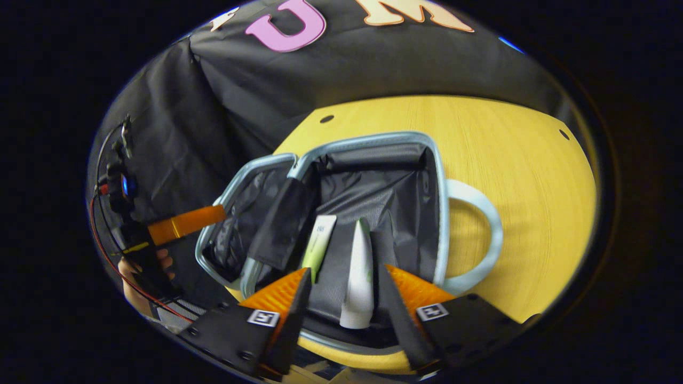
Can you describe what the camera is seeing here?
A small open case with a dark lining rests on a light wooden table, holding items that look like squeeze tubes. The orange-tipped jaws of a gripper reach in from the bottom of the view. Behind the table is black fabric with large colourful letters on it.
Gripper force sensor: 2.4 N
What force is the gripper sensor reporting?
2.4 N
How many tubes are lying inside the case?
Two
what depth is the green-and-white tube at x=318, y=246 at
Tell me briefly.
About 25.0 centimetres from the camera.
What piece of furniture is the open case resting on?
A wooden table
